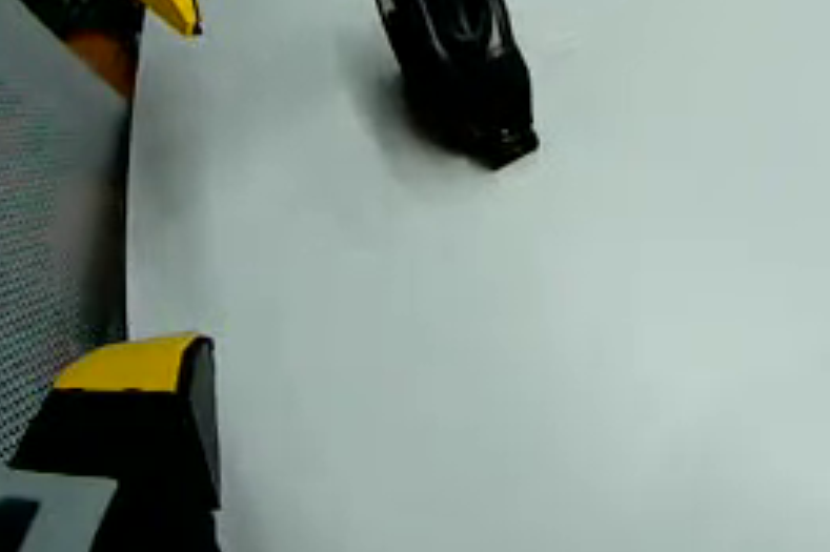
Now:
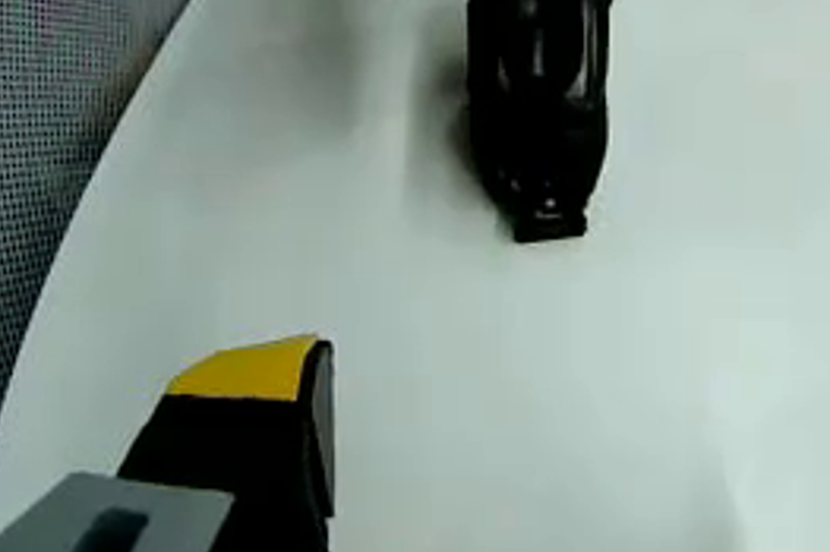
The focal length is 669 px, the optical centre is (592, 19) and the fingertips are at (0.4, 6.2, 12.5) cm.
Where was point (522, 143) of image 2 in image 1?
[471, 97]
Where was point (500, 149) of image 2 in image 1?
[455, 109]
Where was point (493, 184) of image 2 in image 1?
[456, 140]
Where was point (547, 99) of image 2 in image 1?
[476, 58]
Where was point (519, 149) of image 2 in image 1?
[470, 102]
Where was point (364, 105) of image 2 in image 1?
[324, 128]
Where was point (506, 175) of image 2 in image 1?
[468, 125]
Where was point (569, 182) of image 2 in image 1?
[513, 111]
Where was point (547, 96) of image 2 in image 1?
[476, 55]
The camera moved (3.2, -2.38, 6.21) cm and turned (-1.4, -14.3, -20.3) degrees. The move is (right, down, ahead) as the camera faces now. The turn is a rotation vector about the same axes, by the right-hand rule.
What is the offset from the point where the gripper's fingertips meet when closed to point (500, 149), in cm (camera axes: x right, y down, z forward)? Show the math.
Match in image 1: (455, 109)
Lens distortion: small
Without the rotation = (455, 109) rotated by (1.4, 14.3, 20.3) degrees = (601, 68)
Shift in x = 601 − 500 = 101 px
Pixels from centre = 601 − 592 = 9 px
Depth = (focal length × move right − pixels from centre × move ahead) / shift = (669 × 3.2 − 9 × 6.21) / 101 = (2140.8 − 55.89) / 101 = 2084.91 / 101 = 20.6 cm
Right of the camera = (x − centre x) × depth / focal length = (500 − 592) × 20.6 / 669 = -2.8 cm
Down from the camera = (y − centre y) × depth / focal length = (149 − 19) × 20.6 / 669 = 4.0 cm
From the fingertips = (right, down, depth) − fingertips = (-2.8, 4.0, 20.6) − (0.4, 6.2, 12.5) = (-3.2, -2.2, 8.1) cm
Would closing now pinch that exact spot? no
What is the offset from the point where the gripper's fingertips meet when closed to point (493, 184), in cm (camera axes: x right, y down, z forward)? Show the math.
Match in image 1: (456, 140)
Lens distortion: small
Without the rotation = (456, 140) rotated by (1.4, 14.3, 20.3) degrees = (592, 96)
Shift in x = 592 − 493 = 99 px
Pixels from centre = 592 − 592 = 0 px
Depth = (focal length × move right − pixels from centre × move ahead) / shift = (669 × 3.2 − 0 × 6.21) / 99 = (2140.8 − 0) / 99 = 2140.8 / 99 = 21.6 cm
Right of the camera ≈ -3.3 cm
Down from the camera ≈ 5.5 cm
From the fingertips = (right, down, depth) − fingertips = (-3.3, 5.5, 21.6) − (0.4, 6.2, 12.5) = (-3.7, -0.7, 9.1) cm
Would closing now pinch that exact spot? no
